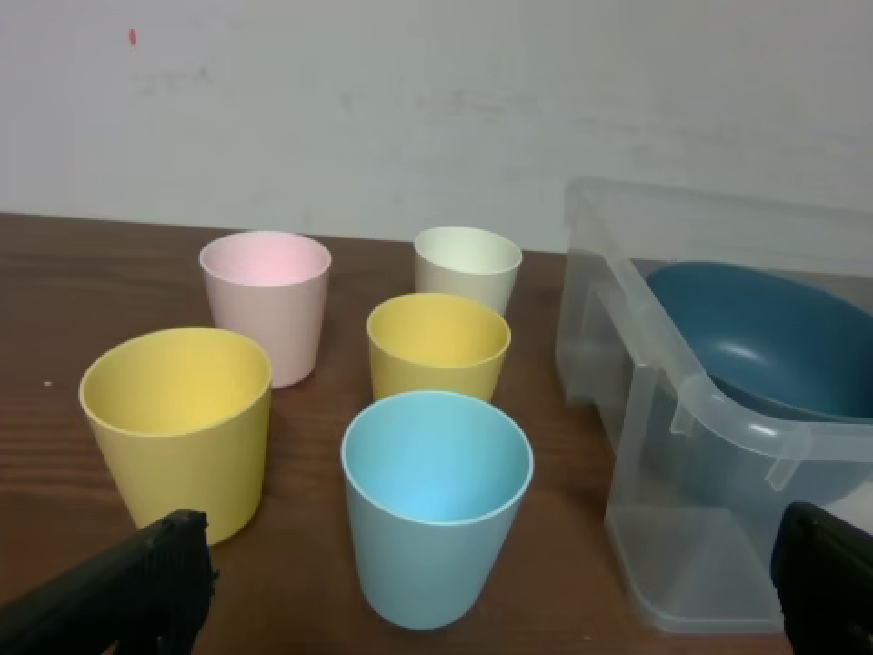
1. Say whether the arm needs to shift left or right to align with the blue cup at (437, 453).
left
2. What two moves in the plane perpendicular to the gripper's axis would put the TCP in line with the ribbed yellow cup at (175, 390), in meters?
0.152 to the left, 0.084 down
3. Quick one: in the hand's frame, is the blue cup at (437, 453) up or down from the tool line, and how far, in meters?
0.102 down
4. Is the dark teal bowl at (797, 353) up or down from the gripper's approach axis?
down
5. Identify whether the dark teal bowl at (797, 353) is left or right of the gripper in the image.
right
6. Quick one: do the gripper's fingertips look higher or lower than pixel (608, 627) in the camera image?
higher
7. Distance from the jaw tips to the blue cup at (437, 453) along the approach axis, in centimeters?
15.2
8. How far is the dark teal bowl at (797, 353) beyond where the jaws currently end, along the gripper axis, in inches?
11.1
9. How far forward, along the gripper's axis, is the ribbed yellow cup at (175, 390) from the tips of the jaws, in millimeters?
178
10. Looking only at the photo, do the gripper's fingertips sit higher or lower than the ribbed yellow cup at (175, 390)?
lower
